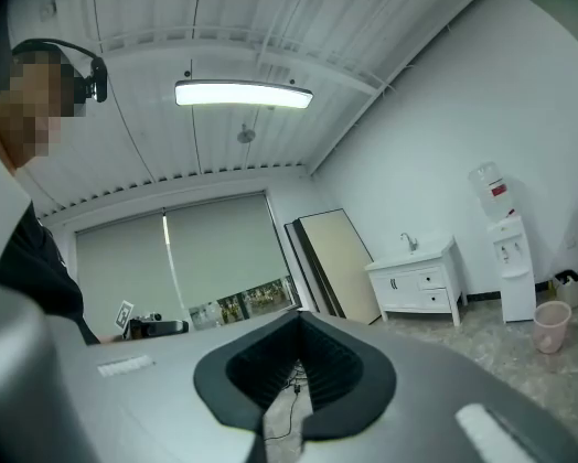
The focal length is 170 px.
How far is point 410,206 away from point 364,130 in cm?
129.0

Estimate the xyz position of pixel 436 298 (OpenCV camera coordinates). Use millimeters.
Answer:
(1470, 685, 1253)

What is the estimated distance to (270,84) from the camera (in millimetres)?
1141

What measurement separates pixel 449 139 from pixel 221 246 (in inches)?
130.84

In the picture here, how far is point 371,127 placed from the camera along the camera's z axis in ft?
6.447

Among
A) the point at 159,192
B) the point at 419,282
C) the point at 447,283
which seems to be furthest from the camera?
the point at 159,192

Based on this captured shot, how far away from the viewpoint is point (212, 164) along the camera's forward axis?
2408 mm

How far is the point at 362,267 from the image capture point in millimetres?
2390

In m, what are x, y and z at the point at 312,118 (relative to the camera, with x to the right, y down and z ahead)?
(0.313, -1.614, 2.093)

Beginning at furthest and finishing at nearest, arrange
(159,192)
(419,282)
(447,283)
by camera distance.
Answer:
(159,192) → (419,282) → (447,283)

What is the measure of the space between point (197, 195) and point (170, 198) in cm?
44.6

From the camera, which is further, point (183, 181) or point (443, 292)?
point (183, 181)

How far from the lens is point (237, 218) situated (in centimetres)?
282.4

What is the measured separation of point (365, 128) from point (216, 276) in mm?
3147

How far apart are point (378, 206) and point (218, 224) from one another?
252.4 centimetres

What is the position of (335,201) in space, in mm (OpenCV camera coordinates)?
(874, -572, 3018)

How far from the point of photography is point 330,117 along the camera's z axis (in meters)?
2.145

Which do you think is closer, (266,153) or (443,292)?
(443,292)

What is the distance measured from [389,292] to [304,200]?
84.75 inches

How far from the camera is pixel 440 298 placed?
3.968 ft

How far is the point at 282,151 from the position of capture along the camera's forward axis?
267.9cm

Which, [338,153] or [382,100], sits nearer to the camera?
[382,100]

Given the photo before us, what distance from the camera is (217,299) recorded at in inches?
93.76
